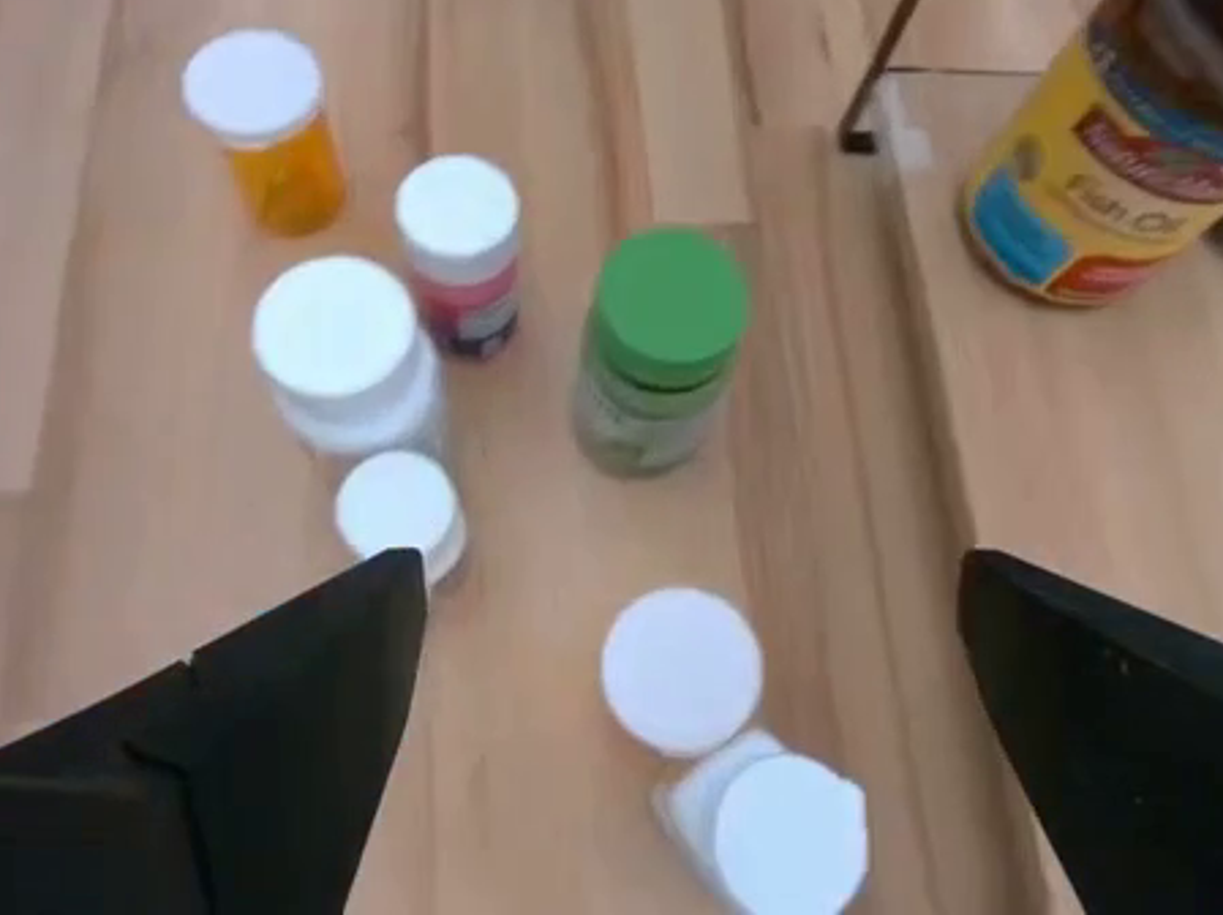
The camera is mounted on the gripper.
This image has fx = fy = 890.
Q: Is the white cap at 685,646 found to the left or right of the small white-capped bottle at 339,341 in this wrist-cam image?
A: right
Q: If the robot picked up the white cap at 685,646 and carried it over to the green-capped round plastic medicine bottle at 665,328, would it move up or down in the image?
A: up
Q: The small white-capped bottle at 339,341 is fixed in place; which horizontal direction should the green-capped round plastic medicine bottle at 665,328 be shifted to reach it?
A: left
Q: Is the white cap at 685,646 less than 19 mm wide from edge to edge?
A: no
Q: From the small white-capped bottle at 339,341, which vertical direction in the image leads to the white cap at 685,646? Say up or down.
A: down
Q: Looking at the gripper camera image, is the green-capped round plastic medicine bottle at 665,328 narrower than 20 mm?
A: no
